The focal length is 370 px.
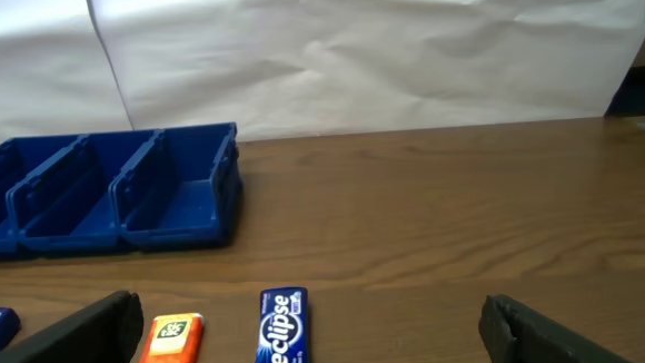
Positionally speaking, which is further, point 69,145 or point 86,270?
point 69,145

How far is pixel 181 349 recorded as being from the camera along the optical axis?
260 millimetres

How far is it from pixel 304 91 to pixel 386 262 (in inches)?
12.96

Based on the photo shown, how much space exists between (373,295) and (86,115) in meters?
0.539

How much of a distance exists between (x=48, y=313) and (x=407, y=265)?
328mm

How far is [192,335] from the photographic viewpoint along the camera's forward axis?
10.68 inches

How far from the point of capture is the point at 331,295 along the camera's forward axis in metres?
0.320

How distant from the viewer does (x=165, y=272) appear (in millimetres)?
355

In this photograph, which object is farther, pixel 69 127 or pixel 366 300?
pixel 69 127

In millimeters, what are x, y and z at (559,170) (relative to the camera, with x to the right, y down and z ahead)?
(317, -14, 489)

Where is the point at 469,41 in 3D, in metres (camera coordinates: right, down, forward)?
(0.225, -0.213, 0.558)

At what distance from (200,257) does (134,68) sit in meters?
0.343

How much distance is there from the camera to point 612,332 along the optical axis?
0.277m

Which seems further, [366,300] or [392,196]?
[392,196]

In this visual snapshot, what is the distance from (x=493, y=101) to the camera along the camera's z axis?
612 mm

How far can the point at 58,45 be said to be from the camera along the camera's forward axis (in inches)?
20.52

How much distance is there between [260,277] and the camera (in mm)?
341

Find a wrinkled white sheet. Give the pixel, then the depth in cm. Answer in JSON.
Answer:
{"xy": [351, 46], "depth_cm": 54.9}
